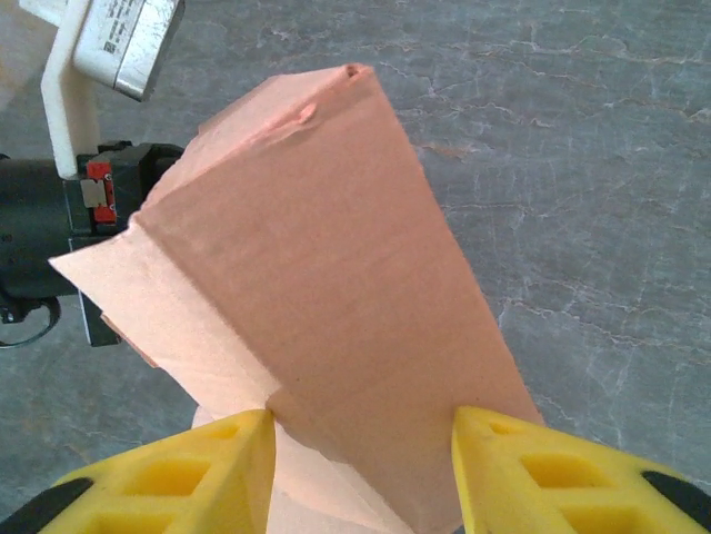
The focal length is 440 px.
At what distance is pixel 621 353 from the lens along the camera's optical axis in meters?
0.238

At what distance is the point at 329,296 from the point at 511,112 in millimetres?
281

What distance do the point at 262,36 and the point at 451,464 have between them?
16.93 inches

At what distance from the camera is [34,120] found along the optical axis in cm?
48.7

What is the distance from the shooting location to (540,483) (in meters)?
0.073

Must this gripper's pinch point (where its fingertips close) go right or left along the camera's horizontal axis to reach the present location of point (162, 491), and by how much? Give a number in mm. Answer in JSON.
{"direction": "left", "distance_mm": 34}

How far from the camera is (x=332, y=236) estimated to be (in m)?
0.072

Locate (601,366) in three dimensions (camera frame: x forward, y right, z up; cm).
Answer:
(23.8, 13.4, -5.7)

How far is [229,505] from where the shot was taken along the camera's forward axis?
0.065 m

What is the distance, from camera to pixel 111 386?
1.096 feet

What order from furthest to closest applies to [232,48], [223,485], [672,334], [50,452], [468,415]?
1. [232,48]
2. [50,452]
3. [672,334]
4. [468,415]
5. [223,485]

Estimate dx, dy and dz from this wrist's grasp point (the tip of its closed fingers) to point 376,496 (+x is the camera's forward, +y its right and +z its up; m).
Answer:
(0.001, 0.003, -0.016)

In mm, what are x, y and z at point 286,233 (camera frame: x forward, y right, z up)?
(70, -12, 5)

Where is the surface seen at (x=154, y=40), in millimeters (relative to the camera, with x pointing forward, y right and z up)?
(148, -70, 76)

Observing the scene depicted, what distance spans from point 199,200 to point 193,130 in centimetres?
37.6

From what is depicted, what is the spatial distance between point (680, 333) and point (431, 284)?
22.4cm

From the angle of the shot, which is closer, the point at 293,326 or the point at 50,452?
the point at 293,326

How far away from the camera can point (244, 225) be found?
0.068 m

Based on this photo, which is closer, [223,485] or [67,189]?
[223,485]

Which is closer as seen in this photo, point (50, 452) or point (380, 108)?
point (380, 108)

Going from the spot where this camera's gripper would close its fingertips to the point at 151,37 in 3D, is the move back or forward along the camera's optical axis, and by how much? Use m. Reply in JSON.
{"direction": "forward", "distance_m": 0.054}

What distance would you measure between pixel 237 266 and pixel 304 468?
0.061 metres

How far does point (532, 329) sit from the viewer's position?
0.256 m

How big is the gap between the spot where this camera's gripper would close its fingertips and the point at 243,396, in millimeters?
26

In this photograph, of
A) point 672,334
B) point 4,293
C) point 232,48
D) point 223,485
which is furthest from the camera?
point 232,48

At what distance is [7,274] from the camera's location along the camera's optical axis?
165 millimetres

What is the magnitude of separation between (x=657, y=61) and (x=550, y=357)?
21.2 centimetres
